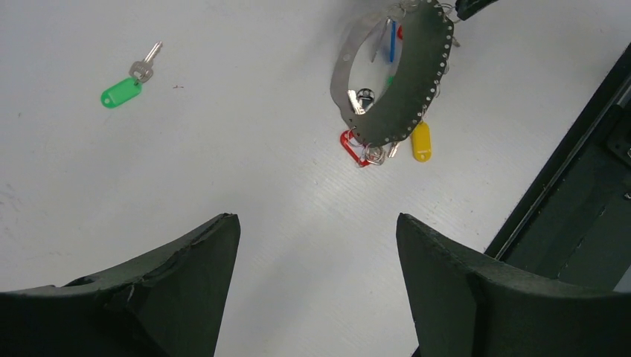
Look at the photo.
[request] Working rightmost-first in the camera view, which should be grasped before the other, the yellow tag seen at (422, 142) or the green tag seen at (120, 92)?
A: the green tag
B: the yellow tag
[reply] B
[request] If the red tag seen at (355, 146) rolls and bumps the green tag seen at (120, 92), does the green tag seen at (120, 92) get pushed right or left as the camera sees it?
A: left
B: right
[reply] A
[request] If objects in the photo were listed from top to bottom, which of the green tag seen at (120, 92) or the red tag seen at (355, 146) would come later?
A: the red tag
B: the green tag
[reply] A
